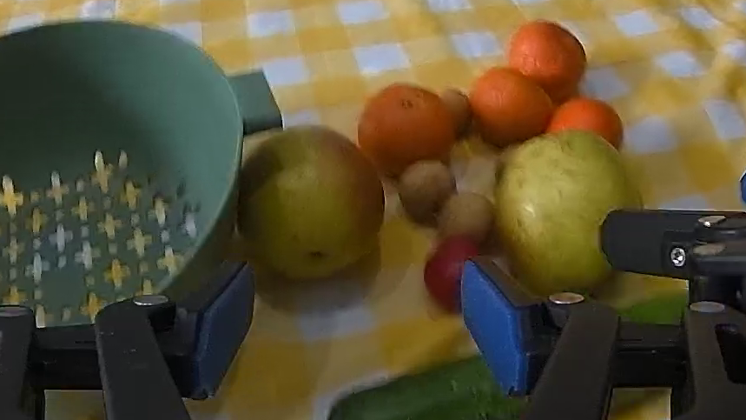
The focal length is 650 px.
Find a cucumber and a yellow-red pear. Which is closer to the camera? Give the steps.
Cucumber: at (423, 402), depth ≈ 19.5 cm
Yellow-red pear: at (310, 210), depth ≈ 23.0 cm
Compare the depths: 19.5 < 23.0
Answer: cucumber
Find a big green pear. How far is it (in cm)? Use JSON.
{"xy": [566, 210], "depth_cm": 22.8}
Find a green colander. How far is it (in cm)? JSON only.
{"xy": [23, 197], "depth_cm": 28.3}
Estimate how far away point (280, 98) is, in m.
0.357
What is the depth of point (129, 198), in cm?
28.1
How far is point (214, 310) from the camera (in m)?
0.110
